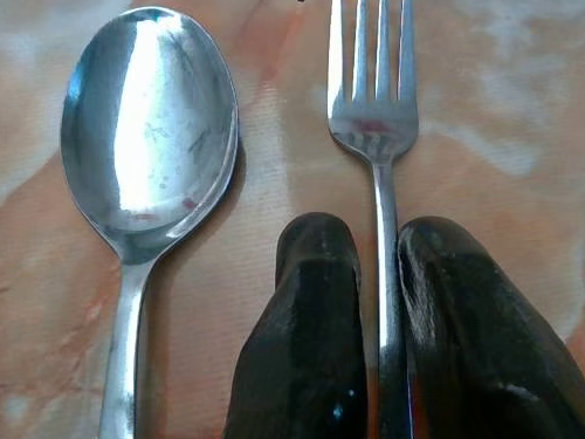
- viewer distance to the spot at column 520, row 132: 12 centimeters
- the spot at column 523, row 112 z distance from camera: 12 centimeters
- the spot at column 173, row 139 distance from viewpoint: 12 centimeters
